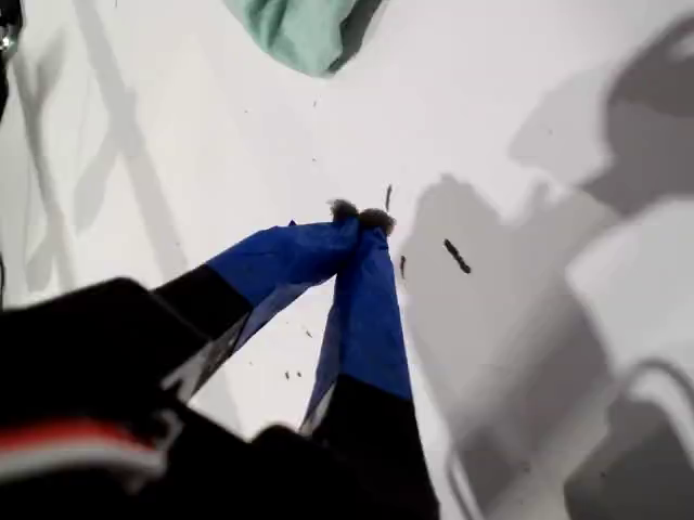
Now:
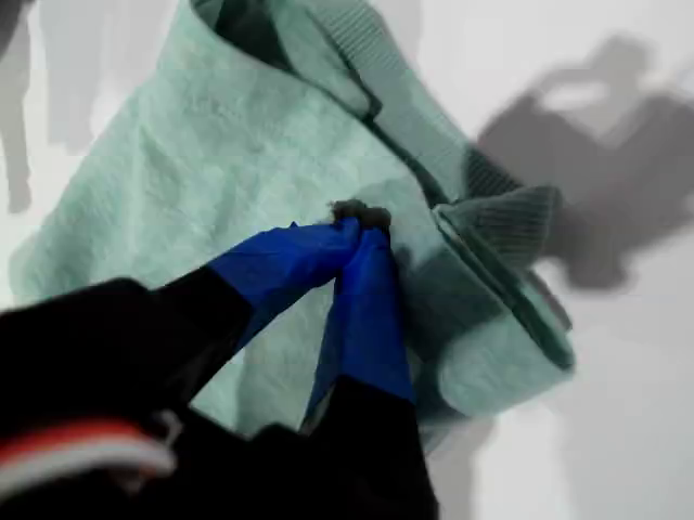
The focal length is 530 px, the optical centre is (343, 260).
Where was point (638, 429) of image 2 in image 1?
out of view
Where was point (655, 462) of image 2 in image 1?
out of view
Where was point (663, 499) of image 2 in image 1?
out of view
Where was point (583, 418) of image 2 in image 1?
out of view
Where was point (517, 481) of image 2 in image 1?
out of view
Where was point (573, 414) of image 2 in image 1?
out of view
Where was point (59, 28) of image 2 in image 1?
out of view
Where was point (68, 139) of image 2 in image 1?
out of view
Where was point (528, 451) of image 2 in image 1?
out of view
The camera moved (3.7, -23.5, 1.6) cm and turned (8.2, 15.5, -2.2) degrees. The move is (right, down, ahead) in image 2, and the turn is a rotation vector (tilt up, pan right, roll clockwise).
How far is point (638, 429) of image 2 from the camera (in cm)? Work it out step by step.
In image 1: out of view, so can't triangulate
Estimated depth ≈ 15.8 cm
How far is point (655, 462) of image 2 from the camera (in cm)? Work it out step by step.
In image 1: out of view, so can't triangulate
Estimated depth ≈ 15.7 cm
